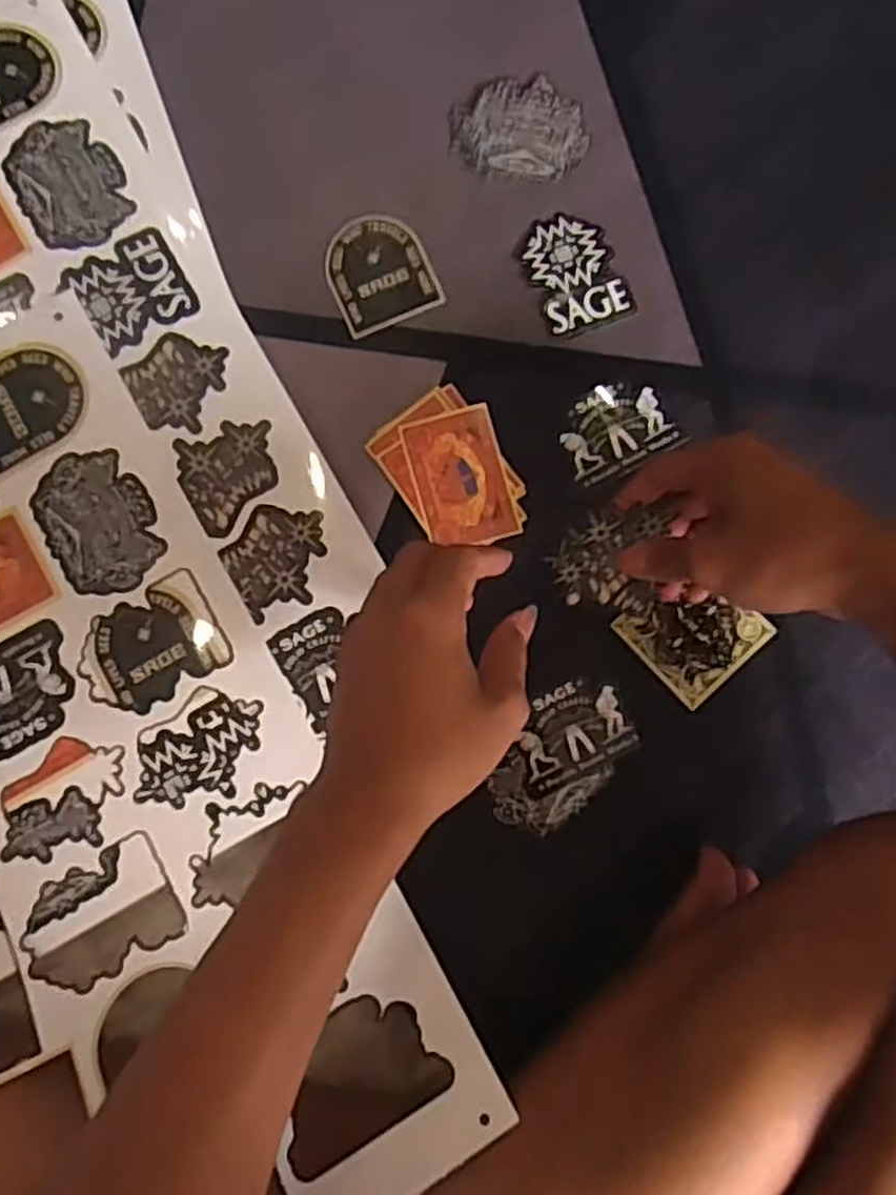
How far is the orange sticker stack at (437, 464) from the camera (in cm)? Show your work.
Edge pixels: (422, 396), (520, 534)
True span ~ 9.9 cm
Span in pixels = sqrt((520 - 422)**2 + (534 - 396)**2) = 169 px
Focal length ~ 810 px
Depth = focal length * true span / span in pixels = 810 * 9.9 / 169 = 47.4 cm
